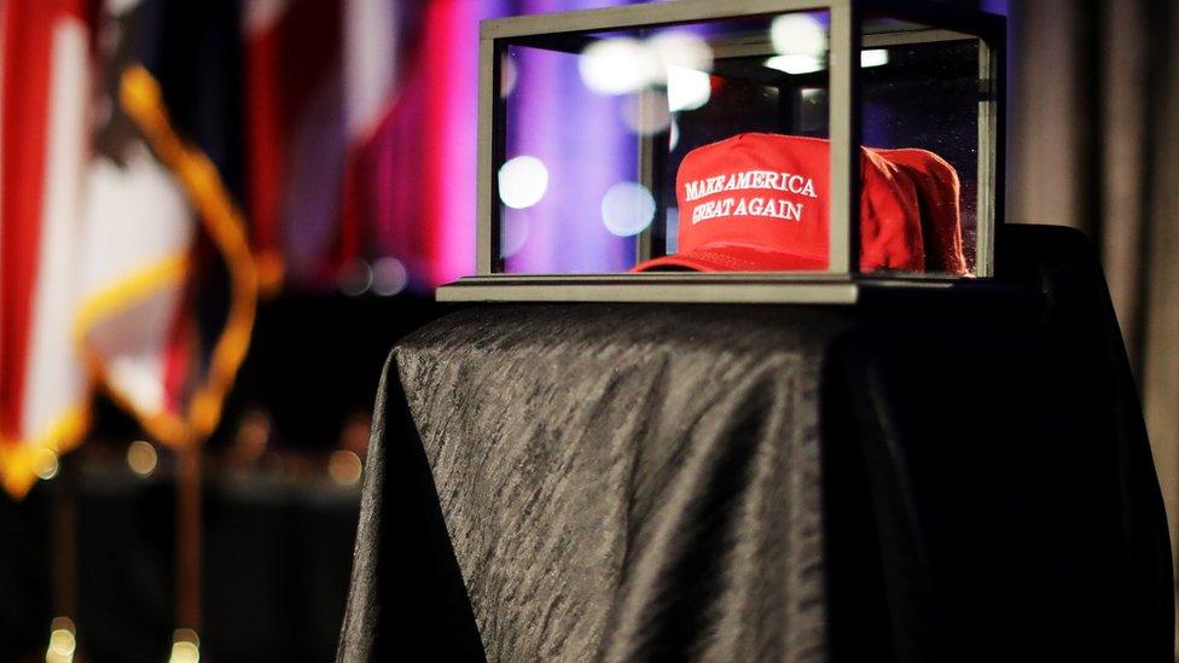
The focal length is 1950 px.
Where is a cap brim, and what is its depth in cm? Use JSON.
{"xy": [732, 260], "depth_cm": 151.7}
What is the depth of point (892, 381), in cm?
132.1
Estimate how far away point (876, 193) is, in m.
1.512
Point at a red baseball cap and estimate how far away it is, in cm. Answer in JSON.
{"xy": [785, 208], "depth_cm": 153.0}
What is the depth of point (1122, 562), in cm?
151.9
